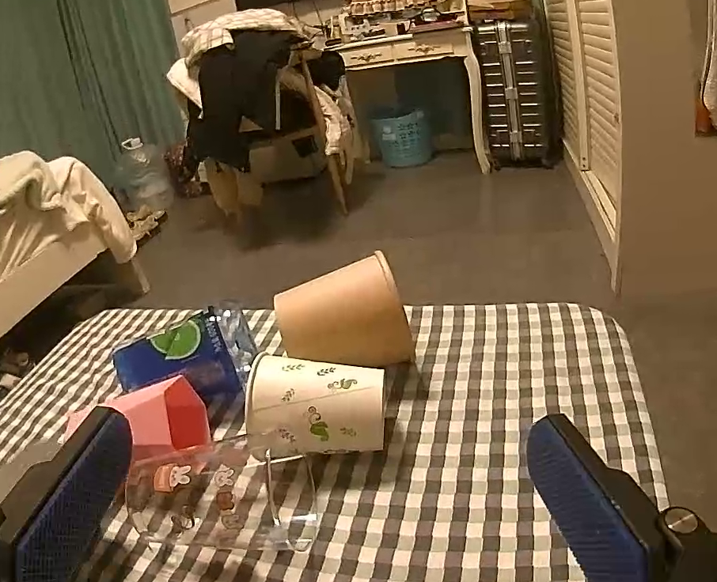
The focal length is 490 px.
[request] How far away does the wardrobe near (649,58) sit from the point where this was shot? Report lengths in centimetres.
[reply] 86.7cm
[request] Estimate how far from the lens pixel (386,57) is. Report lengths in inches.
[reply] 80.5in
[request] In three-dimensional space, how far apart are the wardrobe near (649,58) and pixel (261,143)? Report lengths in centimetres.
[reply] 143.5cm
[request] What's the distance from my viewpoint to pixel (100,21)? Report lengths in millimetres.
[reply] 2770mm
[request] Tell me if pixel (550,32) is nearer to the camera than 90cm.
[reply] no
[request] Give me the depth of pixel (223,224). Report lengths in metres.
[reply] 2.245m
